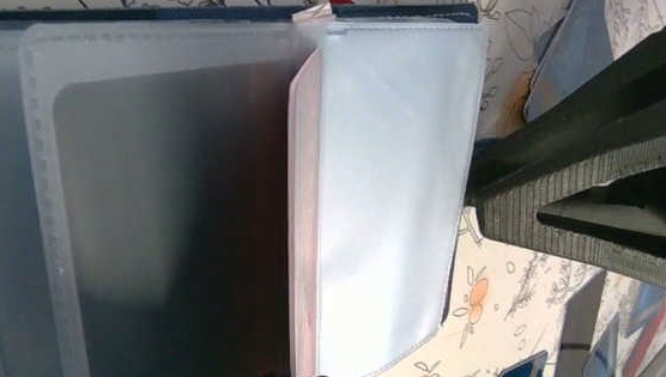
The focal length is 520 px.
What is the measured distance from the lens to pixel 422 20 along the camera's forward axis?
0.13m

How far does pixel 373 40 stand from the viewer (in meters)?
0.11

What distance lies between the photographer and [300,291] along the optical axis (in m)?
0.12

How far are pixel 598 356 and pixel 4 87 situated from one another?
0.39 metres

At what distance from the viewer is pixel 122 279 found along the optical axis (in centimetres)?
9.2

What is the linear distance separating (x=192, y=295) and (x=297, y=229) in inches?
1.03

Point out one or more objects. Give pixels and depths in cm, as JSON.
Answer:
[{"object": "thin card", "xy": [301, 195], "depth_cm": 11.0}]

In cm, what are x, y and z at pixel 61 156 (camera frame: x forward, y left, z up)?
(7.9, 4.3, 0.5)

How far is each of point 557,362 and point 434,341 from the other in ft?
0.49

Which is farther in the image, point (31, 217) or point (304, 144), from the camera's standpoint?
point (304, 144)

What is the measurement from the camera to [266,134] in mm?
108

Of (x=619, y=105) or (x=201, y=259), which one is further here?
(x=619, y=105)

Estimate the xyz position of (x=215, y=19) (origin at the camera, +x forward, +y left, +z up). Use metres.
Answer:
(0.097, 0.022, 0.031)

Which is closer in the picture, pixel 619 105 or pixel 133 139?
pixel 133 139

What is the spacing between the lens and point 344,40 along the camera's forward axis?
0.360 ft

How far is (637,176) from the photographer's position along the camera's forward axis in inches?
6.92

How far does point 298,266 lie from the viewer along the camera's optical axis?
4.48 inches
